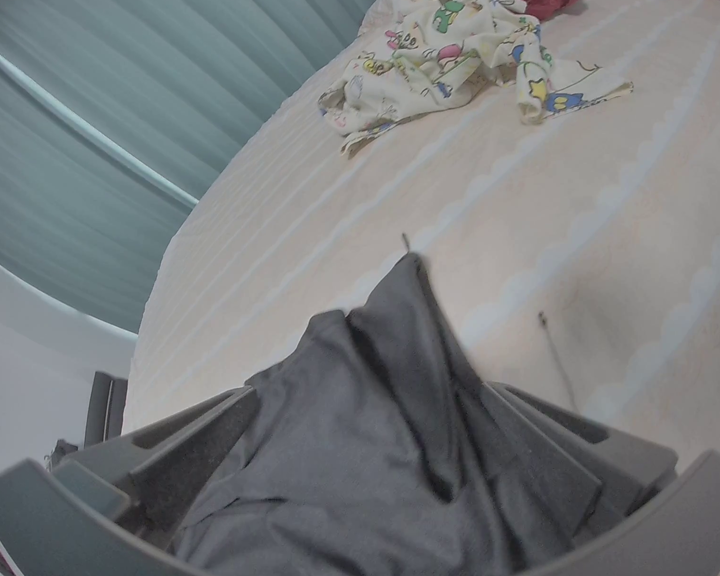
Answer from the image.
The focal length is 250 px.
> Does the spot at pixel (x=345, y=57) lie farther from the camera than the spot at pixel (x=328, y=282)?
yes
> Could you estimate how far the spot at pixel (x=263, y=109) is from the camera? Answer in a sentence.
The estimated depth of the spot at pixel (x=263, y=109) from the camera is 110.3 cm.
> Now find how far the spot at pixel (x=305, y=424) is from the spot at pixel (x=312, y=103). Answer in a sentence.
From the spot at pixel (x=312, y=103) to the spot at pixel (x=305, y=424) it is 72.4 cm.
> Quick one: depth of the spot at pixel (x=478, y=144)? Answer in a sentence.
Measured from the camera, the spot at pixel (x=478, y=144) is 18.0 cm away.
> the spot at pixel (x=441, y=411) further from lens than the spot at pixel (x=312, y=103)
no
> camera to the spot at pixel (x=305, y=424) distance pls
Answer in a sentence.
From the viewpoint of this photo, the spot at pixel (x=305, y=424) is 16.2 cm away.
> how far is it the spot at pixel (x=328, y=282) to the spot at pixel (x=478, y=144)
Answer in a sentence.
Measured point to point, the spot at pixel (x=328, y=282) and the spot at pixel (x=478, y=144) are 18.4 cm apart.
